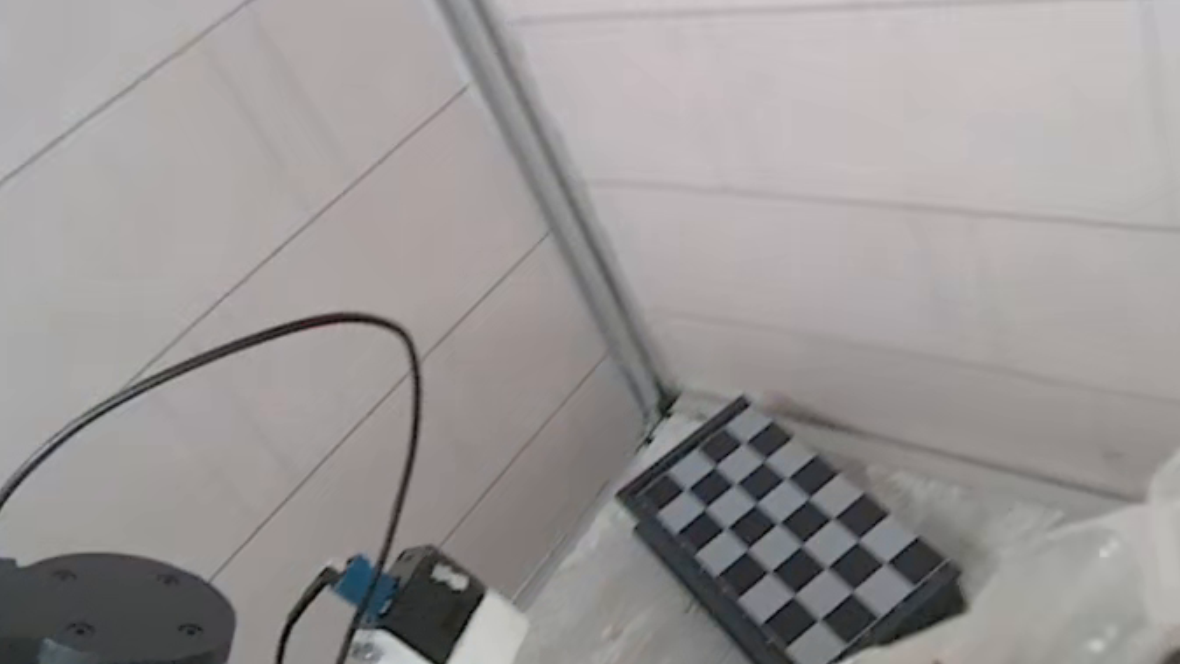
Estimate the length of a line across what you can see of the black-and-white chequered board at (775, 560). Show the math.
Real size ≈ 12.7 cm
Edges: (715, 616), (858, 485)
Size in the image = √((858 - 715)² + (616 - 485)²) = 194 px
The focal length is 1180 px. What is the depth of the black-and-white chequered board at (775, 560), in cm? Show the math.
Depth = focal length × real size / size in the image = 1180 × 12.7 / 194 = 77.2 cm
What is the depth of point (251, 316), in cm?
78.2
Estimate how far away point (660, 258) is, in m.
0.94
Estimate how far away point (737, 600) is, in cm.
76.9
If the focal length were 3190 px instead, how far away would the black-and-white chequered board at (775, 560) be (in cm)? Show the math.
Depth = focal length × real size / size in the image = 3190 × 12.7 / 194 = 208.8 cm
